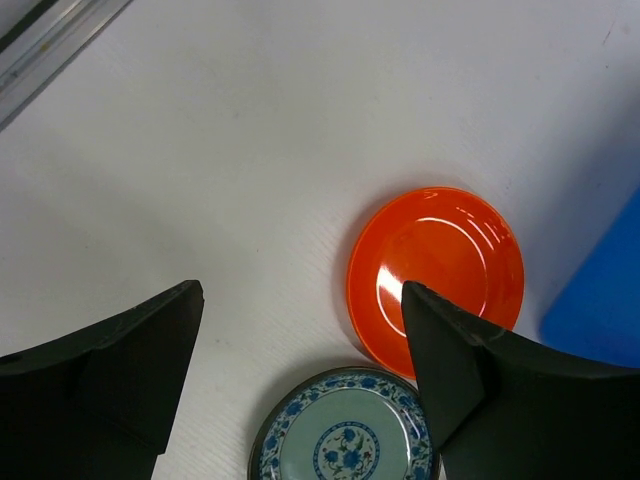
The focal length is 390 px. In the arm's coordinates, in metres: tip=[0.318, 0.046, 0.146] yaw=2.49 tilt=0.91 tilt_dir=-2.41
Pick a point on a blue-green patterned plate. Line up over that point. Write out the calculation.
Blue-green patterned plate: pixel (345, 445)
Spot straight below the gripper: (271, 268)
Offset right in the picture ≈ 0.056 m
Offset up in the picture ≈ -0.139 m
Picture right, in the arm's axes = (cos(yaw), sin(yaw)) = (cos(2.49), sin(2.49)) = (-0.795, 0.606)
Picture up, in the arm's axes = (-sin(yaw), cos(yaw)) = (-0.606, -0.795)
Move = offset right · picture right + offset up · picture up = 0.056 · (-0.795, 0.606) + (-0.139) · (-0.606, -0.795) = (0.040, 0.144) m
New position = tip + move = (0.318, 0.046) + (0.040, 0.144) = (0.358, 0.190) m
Distance to move = √(0.040² + 0.144²) = 0.149 m
Lined up already (within 0.02 m)? 0.149 ≥ 0.02, so no
